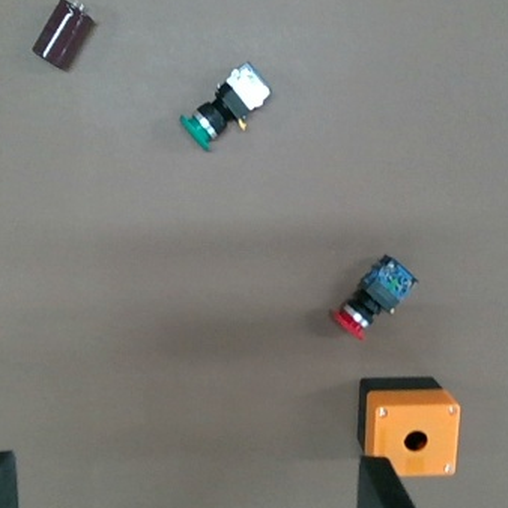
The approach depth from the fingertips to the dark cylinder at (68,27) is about 35.1 cm.
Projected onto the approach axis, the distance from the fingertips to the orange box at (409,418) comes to 35.0 cm.
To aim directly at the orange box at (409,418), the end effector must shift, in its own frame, down.
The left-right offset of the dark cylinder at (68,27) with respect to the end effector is 12.2 cm left.
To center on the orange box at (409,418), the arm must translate right.
